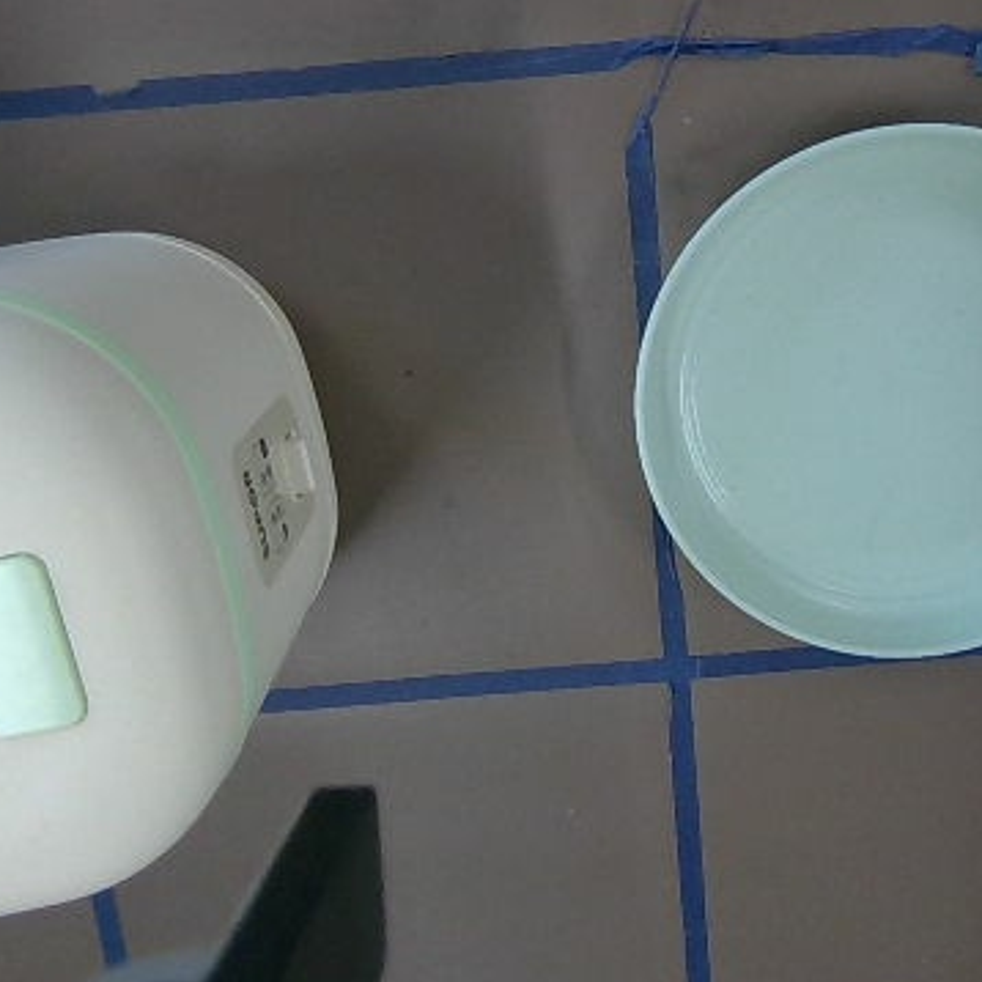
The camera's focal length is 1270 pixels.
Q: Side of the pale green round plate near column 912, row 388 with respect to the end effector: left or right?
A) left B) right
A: B
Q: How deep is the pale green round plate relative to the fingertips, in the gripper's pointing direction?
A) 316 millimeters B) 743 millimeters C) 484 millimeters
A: A
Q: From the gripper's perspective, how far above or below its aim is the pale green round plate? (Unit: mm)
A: 14 millimeters up
